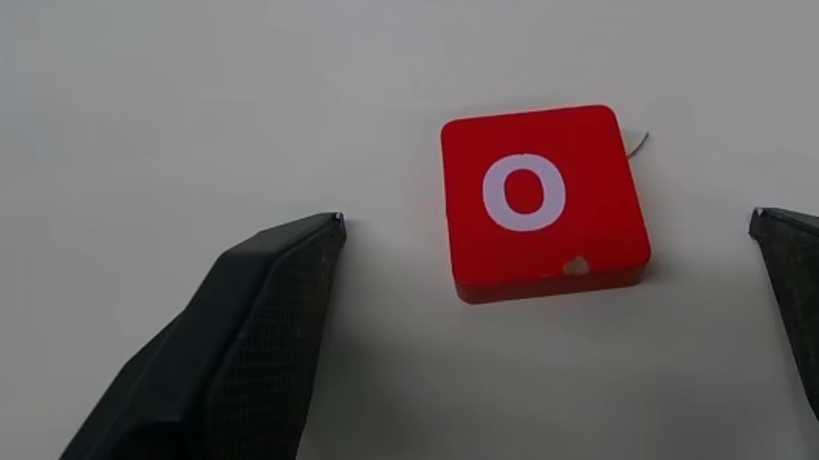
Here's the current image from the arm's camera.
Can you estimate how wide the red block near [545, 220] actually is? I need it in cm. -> 3.2 centimeters, roughly.
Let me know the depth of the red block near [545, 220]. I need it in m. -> The camera is 0.103 meters from the red block near [545, 220].
